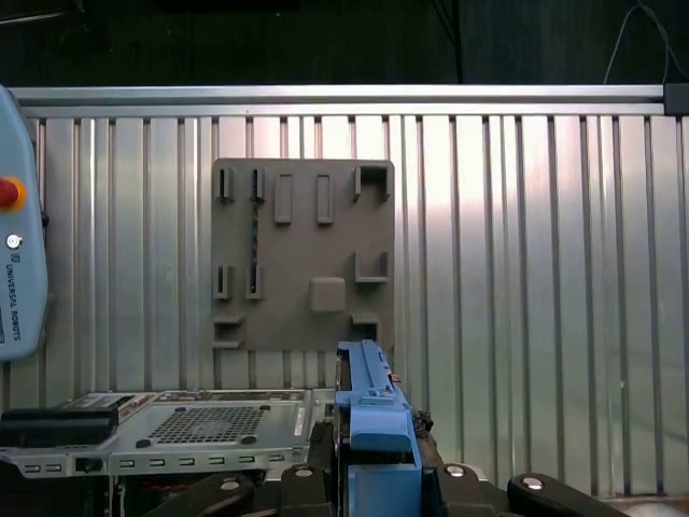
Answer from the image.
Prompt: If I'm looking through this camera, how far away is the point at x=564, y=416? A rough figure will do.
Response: approx. 498 millimeters

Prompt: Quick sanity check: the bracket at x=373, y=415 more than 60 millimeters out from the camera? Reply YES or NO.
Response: YES

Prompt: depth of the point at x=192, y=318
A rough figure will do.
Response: approx. 484 millimeters

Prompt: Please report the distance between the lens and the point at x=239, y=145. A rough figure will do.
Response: approx. 490 millimeters

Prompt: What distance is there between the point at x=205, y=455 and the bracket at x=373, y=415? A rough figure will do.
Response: approx. 240 millimeters

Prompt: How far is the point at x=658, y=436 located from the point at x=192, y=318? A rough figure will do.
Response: approx. 566 millimeters

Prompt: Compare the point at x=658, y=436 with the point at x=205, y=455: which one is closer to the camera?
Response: the point at x=205, y=455

